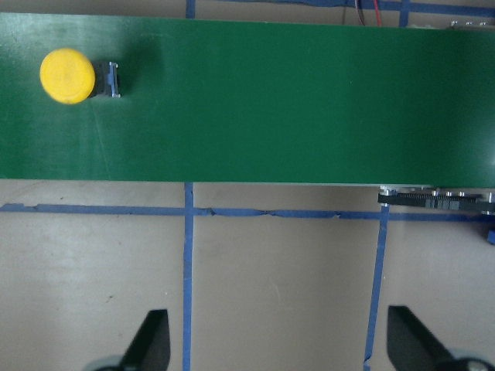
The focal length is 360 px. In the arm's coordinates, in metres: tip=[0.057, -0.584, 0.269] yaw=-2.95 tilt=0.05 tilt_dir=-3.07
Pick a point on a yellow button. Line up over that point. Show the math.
Yellow button: at (67, 77)
Where the gripper would land: (247, 207)
Offset right in the picture ≈ -0.150 m
Offset up in the picture ≈ 0.133 m
Picture right, in the arm's axes = (cos(yaw), sin(yaw)) = (cos(-2.95), sin(-2.95)) = (-0.982, -0.190)
Picture up, in the arm's axes = (-sin(yaw), cos(yaw)) = (0.190, -0.982)
Move = offset right × picture right + offset up × picture up = -0.150 × (-0.982, -0.190) + 0.133 × (0.190, -0.982) = (0.173, -0.102) m
New position = tip + move = (0.057, -0.584) + (0.173, -0.102) = (0.230, -0.686) m
Distance to move = √(0.173² + (-0.102)²) = 0.201 m
Already lined up (within 0.02 m)? 0.201 ≥ 0.02, so no
